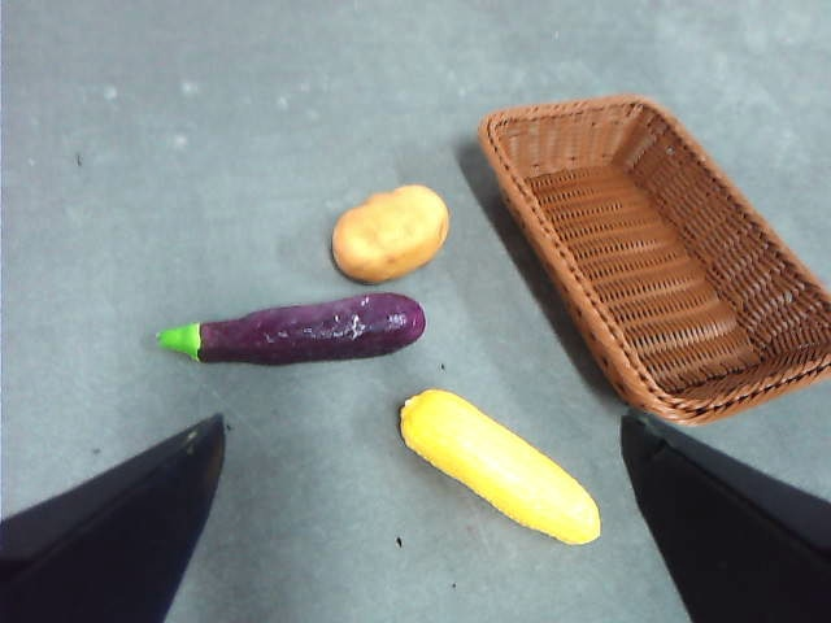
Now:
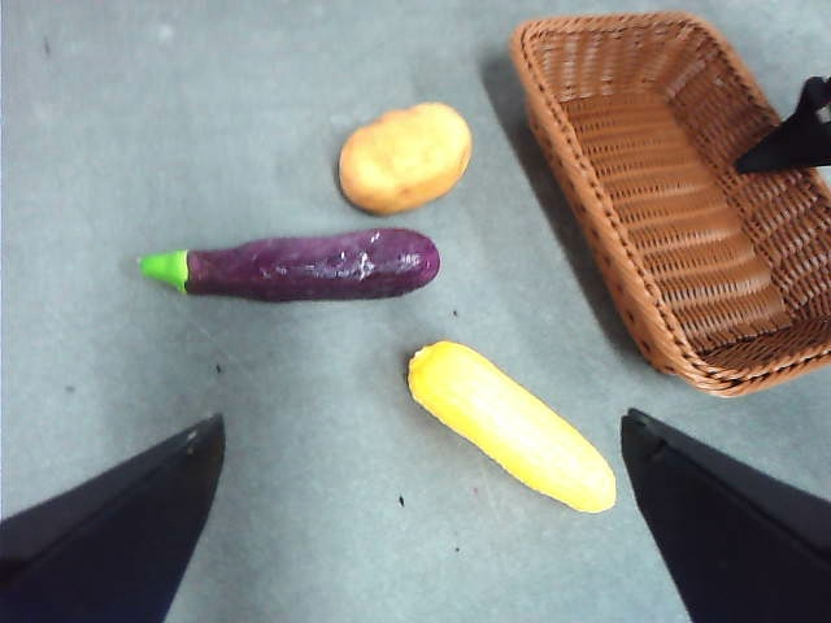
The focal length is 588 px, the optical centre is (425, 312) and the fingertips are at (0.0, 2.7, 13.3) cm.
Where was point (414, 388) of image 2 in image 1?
[406, 434]
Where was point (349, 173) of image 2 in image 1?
[341, 248]
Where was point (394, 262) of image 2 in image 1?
[382, 322]
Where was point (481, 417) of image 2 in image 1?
[468, 456]
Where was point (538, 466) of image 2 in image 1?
[523, 499]
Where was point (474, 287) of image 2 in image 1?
[459, 343]
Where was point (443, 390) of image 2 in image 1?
[431, 432]
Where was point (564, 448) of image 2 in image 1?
[546, 481]
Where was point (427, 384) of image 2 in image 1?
[417, 429]
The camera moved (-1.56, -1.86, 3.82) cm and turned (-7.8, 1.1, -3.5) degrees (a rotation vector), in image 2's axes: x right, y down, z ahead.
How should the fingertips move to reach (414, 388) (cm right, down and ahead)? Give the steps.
Match in image 1: (406, 434)
Lens distortion: small
Without the rotation = (406, 434) rotated by (7.8, -1.1, 3.5) degrees = (390, 351)
Shift in y = 351 - 388 = -37 px
Pixels from centre = 351 - 312 = 39 px
Depth = (focal length × move down - pixels from centre × move ahead) / shift = (588 × (-1.86) - 39 × 3.82) / (-37) = (-1093.68 - 148.98) / (-37) = -1242.66 / (-37) = 33.6 cm
Right of the camera = (x - centre x) × depth / focal length = (414 - 425) × 33.6 / 588 = -0.6 cm
Down from the camera = (y - centre y) × depth / focal length = (388 - 312) × 33.6 / 588 = 4.3 cm
From the fingertips = (right, down, depth) - fingertips = (-0.6, 4.3, 33.6) - (0.0, 2.7, 13.3) = (-0.6, 1.6, 20.3) cm
Between the fingers? no
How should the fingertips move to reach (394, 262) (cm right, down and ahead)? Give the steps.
Match in image 1: (382, 322)
Lens distortion: small
Without the rotation = (382, 322) rotated by (7.8, -1.1, 3.5) degrees = (372, 239)
Shift in y = 239 - 262 = -23 px
Pixels from centre = 239 - 312 = -73 px
Depth = (focal length × move down - pixels from centre × move ahead) / shift = (588 × (-1.86) - (-73) × 3.82) / (-23) = (-1093.68 - (-278.86)) / (-23) = -814.82 / (-23) = 35.4 cm
Right of the camera = (x - centre x) × depth / focal length = (394 - 425) × 35.4 / 588 = -1.9 cm
Down from the camera = (y - centre y) × depth / focal length = (262 - 312) × 35.4 / 588 = -3.0 cm
From the fingertips = (right, down, depth) - fingertips = (-1.9, -3.0, 35.4) - (0.0, 2.7, 13.3) = (-1.9, -5.7, 22.1) cm
Between the fingers? no
